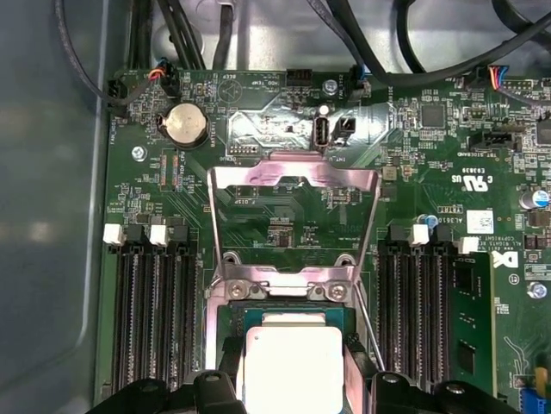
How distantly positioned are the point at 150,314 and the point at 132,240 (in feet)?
0.124

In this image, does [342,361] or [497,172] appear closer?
[342,361]

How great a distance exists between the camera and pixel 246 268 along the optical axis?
0.531 feet

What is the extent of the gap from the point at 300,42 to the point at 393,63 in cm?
5.2

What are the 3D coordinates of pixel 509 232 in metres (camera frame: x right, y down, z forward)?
(0.116, 0.011, 0.166)

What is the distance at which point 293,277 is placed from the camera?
6.26 inches

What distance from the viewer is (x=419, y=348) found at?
15.8cm

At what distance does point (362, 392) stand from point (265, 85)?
5.58 inches

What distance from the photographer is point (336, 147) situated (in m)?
0.170

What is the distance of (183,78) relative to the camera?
0.173 m

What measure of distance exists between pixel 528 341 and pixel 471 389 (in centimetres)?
8.9

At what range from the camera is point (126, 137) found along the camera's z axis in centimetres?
17.0

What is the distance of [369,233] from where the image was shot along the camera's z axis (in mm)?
166

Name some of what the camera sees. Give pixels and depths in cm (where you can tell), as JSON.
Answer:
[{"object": "cover", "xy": [297, 172]}, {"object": "motherboard", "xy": [482, 172], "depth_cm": 16.9}]

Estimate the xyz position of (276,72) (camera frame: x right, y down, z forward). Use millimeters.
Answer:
(2, -70, 173)

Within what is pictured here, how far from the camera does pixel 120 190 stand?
168 mm

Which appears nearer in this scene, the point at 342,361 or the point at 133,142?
the point at 342,361
